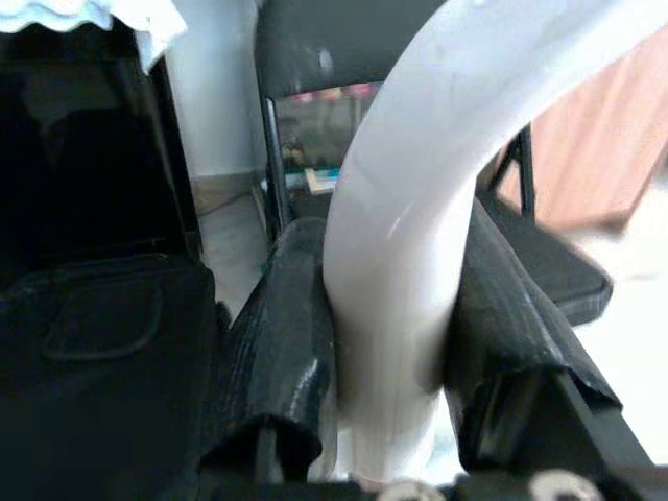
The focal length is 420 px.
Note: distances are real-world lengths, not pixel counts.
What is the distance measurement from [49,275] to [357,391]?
2.822ft

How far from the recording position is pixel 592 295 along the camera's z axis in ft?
1.723

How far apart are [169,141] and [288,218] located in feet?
1.150

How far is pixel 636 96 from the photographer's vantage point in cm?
102.9

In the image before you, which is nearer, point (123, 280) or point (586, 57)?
point (586, 57)

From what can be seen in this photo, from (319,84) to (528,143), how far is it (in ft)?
1.179

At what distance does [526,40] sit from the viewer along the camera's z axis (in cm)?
5.9

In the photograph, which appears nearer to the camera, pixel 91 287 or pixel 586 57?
pixel 586 57

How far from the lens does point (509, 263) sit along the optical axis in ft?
0.216

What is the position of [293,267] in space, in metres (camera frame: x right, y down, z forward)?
(-0.007, 0.003, 0.066)

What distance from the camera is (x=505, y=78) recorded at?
0.061m

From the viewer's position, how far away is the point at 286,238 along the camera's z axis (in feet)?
0.243

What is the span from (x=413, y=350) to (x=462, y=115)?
3.6 centimetres

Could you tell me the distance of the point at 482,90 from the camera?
2.42 inches

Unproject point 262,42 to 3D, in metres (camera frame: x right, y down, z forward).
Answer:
(-0.094, -0.259, 0.534)

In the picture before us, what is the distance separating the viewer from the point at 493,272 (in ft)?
0.206

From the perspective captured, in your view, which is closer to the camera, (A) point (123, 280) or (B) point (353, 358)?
(B) point (353, 358)

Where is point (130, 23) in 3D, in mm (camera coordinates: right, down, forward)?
(-243, -263, 496)

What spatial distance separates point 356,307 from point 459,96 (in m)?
0.035

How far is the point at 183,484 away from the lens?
0.456 m

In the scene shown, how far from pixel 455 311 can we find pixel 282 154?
0.527 meters
